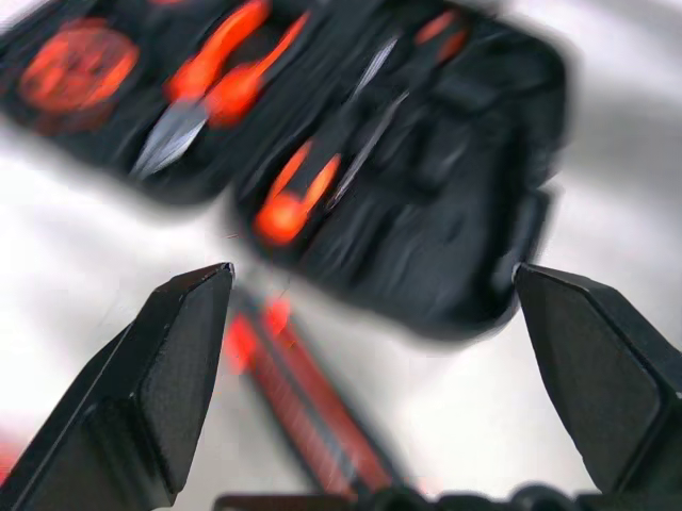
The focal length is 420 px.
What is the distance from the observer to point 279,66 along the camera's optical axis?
0.21 m

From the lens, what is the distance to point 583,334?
7.6 cm

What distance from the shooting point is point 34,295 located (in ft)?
0.55

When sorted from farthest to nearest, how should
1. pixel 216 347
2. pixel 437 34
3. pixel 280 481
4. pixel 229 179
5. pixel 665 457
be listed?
pixel 437 34 → pixel 229 179 → pixel 280 481 → pixel 216 347 → pixel 665 457

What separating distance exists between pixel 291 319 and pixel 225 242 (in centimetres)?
4.5

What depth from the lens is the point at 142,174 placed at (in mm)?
189

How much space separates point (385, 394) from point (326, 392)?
0.03 metres

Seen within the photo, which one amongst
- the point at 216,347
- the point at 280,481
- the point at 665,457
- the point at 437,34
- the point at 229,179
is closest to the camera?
the point at 665,457

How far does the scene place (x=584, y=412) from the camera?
0.247 ft

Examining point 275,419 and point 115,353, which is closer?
point 115,353

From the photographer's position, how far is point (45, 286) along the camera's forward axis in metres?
0.17

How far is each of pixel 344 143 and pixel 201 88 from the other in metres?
0.07

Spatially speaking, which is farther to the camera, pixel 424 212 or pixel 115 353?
pixel 424 212

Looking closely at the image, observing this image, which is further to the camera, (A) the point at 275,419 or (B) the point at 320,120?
(B) the point at 320,120

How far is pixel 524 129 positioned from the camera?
0.23 meters

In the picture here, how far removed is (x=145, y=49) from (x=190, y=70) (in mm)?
28

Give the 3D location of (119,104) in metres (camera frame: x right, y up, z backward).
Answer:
(-0.104, 0.072, -0.196)

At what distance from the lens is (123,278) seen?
17.3 centimetres

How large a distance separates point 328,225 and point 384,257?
0.03 m

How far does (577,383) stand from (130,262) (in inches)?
6.55

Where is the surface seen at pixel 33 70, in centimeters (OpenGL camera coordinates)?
(-14.8, 9.0, -19.9)

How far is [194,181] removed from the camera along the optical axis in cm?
19.1

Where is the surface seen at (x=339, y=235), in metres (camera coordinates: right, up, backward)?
(-0.001, 0.009, -0.184)
